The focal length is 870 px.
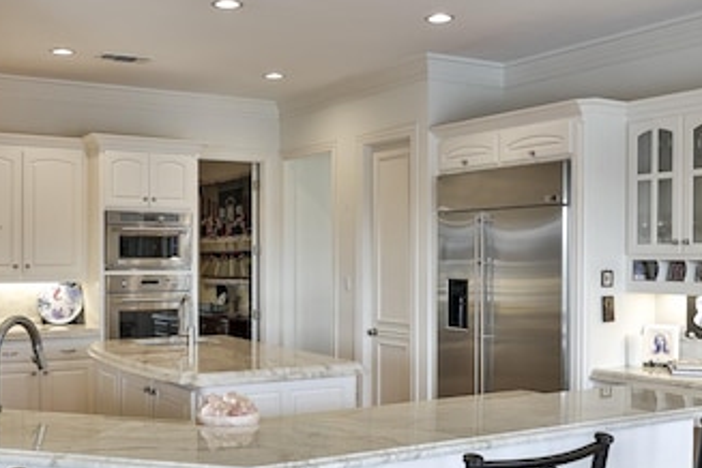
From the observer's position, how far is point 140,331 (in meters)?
6.22

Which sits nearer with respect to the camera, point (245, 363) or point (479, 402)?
point (479, 402)

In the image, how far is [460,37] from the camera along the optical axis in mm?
5252

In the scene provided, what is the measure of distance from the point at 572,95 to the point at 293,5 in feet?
6.70

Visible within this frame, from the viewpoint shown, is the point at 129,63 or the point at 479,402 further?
the point at 129,63

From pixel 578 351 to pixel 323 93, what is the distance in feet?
9.53

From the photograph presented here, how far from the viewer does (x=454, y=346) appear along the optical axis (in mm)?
5595

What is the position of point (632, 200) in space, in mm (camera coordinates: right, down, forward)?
(1527, -177, 4988)

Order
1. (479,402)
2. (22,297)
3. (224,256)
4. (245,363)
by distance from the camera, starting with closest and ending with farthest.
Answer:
1. (479,402)
2. (245,363)
3. (22,297)
4. (224,256)

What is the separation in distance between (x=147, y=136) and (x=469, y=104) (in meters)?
2.45

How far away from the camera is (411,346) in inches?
233

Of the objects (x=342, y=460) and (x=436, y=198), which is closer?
(x=342, y=460)

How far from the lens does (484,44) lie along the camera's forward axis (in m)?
5.43

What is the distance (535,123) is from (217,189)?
3508 millimetres

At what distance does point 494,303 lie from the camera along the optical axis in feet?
17.5

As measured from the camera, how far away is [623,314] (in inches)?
199

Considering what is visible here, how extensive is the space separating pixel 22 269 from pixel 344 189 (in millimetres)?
2407

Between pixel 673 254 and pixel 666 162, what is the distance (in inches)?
19.2

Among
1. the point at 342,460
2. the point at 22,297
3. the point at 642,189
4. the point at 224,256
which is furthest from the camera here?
the point at 224,256

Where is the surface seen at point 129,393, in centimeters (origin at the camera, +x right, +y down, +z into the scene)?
(-113, 82, 434)

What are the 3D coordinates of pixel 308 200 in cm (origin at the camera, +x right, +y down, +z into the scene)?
(-37, -28, 739)

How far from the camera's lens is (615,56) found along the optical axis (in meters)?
5.40

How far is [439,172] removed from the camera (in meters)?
5.76
